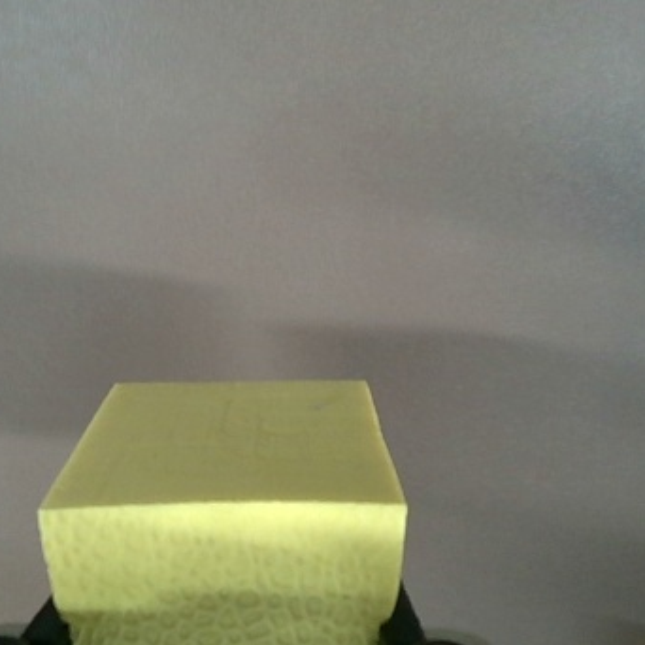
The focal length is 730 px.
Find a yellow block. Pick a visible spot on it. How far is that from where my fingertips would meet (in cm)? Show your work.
Where the fingertips would meet: pixel (235, 614), depth ≈ 16.4 cm
Yellow block: pixel (223, 519), depth ≈ 12.0 cm
Forward = object depth - fingertip depth = 12.0 - 16.4 = -4.4 cm
Right of the fingertips ≈ 0.1 cm
Down from the fingertips ≈ -3.2 cm
Straight-line distance = √(forward² + right² + down²) = √((-4.4)² + 0.1² + (-3.2)²) = 5.4 cm
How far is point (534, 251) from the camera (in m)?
0.25
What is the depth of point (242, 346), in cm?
26.5
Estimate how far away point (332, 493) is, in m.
0.12
